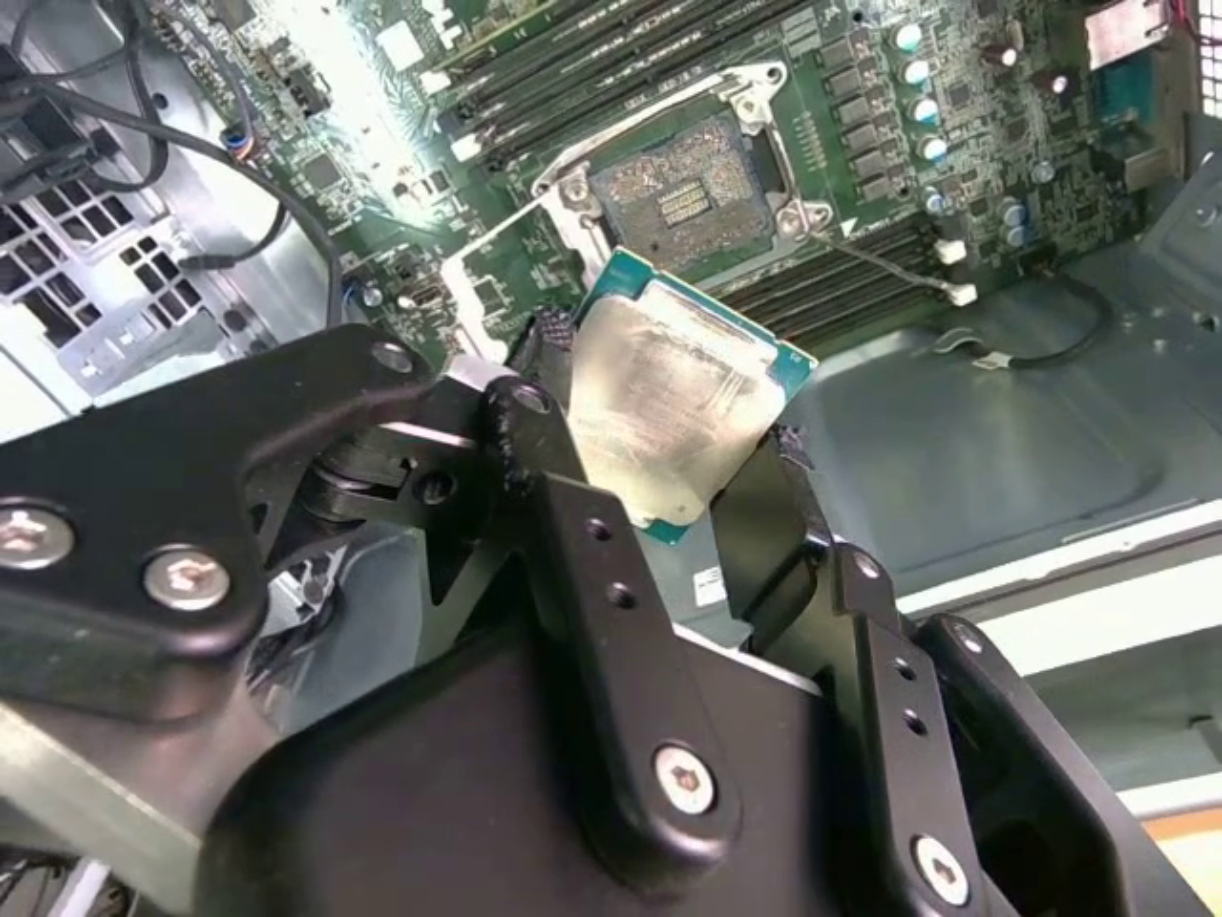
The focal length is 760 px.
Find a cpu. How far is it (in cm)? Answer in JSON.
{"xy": [676, 400], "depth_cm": 14.4}
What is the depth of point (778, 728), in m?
0.083
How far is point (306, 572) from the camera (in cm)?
33.1
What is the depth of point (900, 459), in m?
0.274
